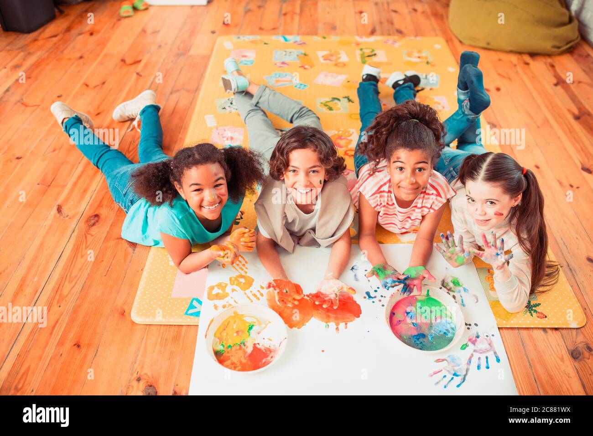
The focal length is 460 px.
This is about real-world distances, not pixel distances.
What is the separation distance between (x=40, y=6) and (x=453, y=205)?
2.80m

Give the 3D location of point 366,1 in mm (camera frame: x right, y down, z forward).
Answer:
(499, -1545, 3307)

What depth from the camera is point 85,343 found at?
140 cm

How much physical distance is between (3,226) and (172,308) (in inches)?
31.3

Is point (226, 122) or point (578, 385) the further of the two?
point (226, 122)

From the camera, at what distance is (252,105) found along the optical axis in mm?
2098

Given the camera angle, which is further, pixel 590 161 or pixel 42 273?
pixel 590 161

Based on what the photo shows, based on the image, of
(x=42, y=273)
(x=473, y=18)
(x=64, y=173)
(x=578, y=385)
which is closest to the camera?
(x=578, y=385)

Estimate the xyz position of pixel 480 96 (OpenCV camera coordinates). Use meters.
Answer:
(0.70, -0.46, 1.76)

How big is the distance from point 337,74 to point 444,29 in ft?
3.20

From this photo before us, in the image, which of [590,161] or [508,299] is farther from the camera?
[590,161]

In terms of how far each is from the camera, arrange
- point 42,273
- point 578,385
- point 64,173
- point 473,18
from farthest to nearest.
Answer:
point 473,18, point 64,173, point 42,273, point 578,385

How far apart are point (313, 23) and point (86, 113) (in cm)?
156

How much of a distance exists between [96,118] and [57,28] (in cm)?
113

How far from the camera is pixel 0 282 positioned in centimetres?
156

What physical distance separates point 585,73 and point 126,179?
8.27ft

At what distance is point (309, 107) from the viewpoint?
7.41 feet

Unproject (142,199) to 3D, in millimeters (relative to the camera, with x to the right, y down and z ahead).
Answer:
(-534, -62, 1605)

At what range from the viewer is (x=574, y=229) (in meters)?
1.75

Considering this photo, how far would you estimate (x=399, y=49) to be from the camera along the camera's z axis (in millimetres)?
2721

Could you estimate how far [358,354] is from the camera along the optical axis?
1.33 m

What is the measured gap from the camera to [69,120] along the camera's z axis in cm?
201

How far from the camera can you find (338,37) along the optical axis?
2832mm
